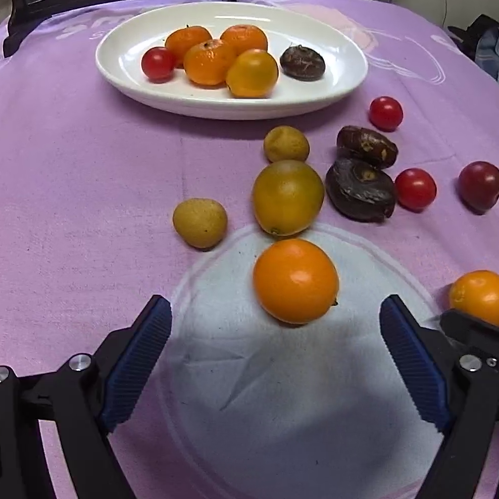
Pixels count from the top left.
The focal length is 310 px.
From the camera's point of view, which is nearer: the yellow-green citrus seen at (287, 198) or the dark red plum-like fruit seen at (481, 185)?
yellow-green citrus
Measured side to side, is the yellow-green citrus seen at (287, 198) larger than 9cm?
no
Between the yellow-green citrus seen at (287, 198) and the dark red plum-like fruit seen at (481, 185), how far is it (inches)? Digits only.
6.1
